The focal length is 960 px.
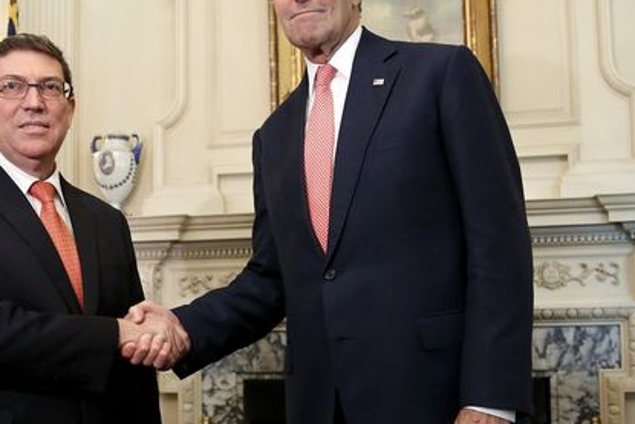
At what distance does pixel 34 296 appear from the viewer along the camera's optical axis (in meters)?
1.61

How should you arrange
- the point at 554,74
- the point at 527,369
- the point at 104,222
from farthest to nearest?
1. the point at 554,74
2. the point at 104,222
3. the point at 527,369

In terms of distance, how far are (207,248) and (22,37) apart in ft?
7.69

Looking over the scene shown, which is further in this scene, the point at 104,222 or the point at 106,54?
the point at 106,54

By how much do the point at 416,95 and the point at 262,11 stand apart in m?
2.65

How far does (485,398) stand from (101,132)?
3.12 m

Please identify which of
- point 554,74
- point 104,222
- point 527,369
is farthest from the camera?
point 554,74

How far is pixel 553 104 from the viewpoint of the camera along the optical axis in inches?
154

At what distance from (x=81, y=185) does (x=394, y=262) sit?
9.83 feet

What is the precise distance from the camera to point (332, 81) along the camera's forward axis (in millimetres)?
1782

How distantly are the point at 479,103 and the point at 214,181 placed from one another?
8.41 ft

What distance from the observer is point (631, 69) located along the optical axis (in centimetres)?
392

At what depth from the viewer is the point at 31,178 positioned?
1733 mm

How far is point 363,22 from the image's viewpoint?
4003mm

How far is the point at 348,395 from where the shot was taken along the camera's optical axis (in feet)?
5.12

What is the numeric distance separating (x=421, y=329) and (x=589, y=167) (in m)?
2.47

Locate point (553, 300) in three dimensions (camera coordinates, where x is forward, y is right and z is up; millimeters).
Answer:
(3851, 908, -347)

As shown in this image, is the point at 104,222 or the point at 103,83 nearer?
the point at 104,222

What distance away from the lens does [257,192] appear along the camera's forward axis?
6.46ft

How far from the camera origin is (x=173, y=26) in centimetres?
428

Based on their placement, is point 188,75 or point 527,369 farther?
point 188,75

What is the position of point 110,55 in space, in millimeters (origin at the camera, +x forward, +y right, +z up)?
(4332, -938, 710)

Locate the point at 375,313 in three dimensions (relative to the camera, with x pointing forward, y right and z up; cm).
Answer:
(157, 9, -16)
